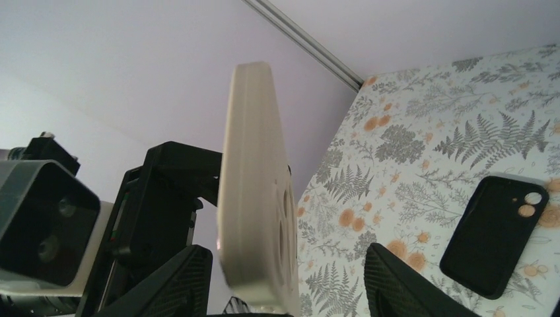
how long is the black case seen at (492,231)
A rough figure will do. 15 cm
What's the distance from my viewpoint to the black case seen at (492,231)? A rough figure will do. 36 cm
